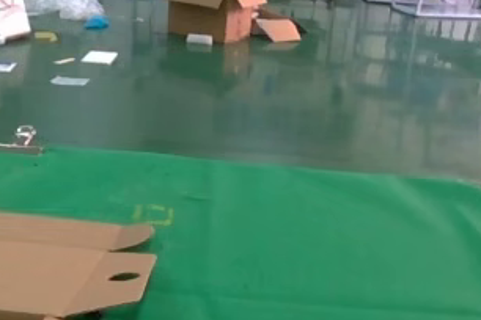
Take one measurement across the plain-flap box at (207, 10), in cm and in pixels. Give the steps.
Actual size ~ 55.6 cm
Opposite edges: (169, 8), (252, 14)
Apparent size = sqrt((252 - 169)**2 + (14 - 8)**2) = 83 px
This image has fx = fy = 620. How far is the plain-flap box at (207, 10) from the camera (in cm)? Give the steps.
Distance from the camera = focal length * actual size / apparent size = 620 * 55.6 / 83 = 415.3 cm
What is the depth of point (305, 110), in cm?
306.0
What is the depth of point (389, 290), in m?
0.53
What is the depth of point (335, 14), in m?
4.84
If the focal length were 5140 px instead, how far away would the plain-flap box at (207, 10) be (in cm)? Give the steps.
Distance from the camera = focal length * actual size / apparent size = 5140 * 55.6 / 83 = 3443.2 cm
